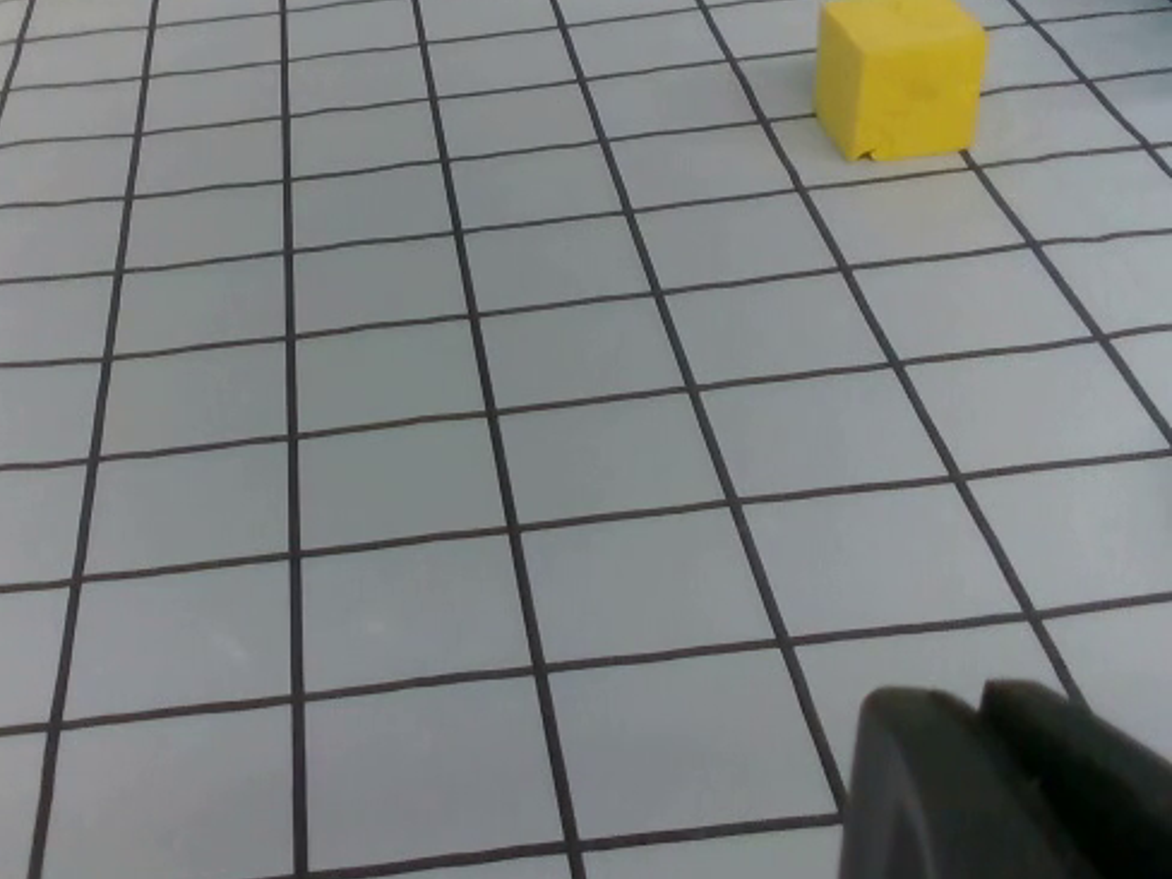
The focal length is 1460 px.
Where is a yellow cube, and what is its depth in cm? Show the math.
Pixel: (904, 68)
Edge pixels: (817, 73), (983, 73)
Size in pixels = 983 - 817 = 166 px
Actual size ~ 4.8 cm
Distance = focal length * actual size / size in pixels = 1460 * 4.8 / 166 = 42.2 cm
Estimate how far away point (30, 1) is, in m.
0.601
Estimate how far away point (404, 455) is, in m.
0.362
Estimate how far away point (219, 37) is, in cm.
55.9
